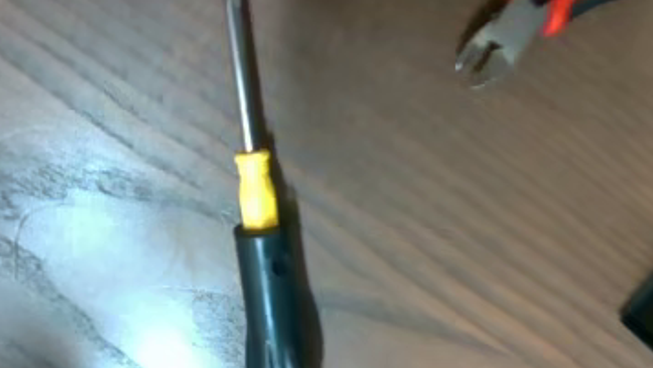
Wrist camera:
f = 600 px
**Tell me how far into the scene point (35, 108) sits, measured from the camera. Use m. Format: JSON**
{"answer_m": 0.179}

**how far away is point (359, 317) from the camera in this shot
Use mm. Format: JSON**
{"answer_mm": 208}

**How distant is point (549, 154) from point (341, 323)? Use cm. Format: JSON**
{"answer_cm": 9.2}

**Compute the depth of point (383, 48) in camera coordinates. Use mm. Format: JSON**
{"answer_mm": 186}

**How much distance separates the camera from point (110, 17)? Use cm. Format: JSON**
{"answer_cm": 17.5}

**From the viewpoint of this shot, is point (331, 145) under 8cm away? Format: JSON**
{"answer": false}

